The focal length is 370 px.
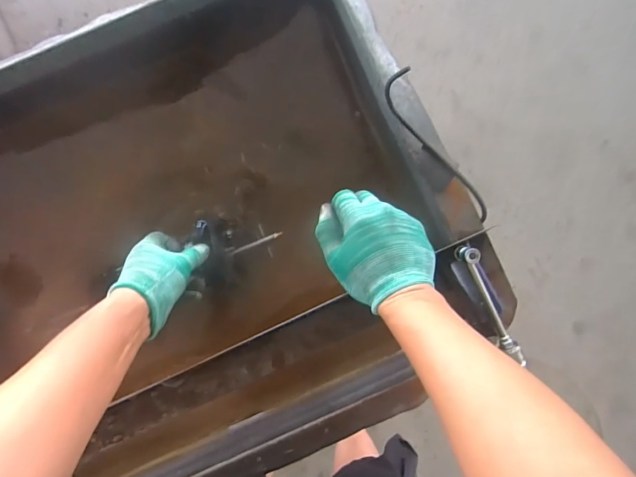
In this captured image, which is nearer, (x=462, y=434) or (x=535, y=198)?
(x=462, y=434)

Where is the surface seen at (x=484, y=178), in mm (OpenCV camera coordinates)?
(548, -198, 1217)

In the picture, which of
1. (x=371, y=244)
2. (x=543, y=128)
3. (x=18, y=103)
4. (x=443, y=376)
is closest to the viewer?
(x=443, y=376)

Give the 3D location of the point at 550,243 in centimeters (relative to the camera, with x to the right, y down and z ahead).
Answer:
(76.3, 1.5, 121.4)

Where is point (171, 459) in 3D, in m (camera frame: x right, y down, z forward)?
(-0.203, 0.305, 0.513)

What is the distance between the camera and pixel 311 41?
23.80 inches

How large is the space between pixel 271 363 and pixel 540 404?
0.284 meters

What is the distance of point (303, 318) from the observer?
0.444 metres

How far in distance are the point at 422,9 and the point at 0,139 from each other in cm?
119.4

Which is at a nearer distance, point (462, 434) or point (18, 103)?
point (462, 434)

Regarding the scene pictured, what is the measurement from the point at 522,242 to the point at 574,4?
787 mm

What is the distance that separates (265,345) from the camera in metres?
0.441

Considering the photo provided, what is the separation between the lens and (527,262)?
122.9cm

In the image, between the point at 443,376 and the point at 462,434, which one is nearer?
the point at 462,434

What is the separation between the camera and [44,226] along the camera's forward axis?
0.596 m

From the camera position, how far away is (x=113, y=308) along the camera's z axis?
1.126 ft

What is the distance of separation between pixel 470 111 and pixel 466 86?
8.8 cm

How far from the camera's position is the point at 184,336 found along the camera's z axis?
581 millimetres

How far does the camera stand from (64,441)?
0.902ft

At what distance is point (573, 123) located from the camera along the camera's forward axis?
1.186 meters

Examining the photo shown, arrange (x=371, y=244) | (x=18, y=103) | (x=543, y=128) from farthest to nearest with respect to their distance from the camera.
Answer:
(x=543, y=128) → (x=18, y=103) → (x=371, y=244)

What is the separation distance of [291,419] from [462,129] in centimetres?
108.6

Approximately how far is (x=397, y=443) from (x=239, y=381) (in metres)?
0.452
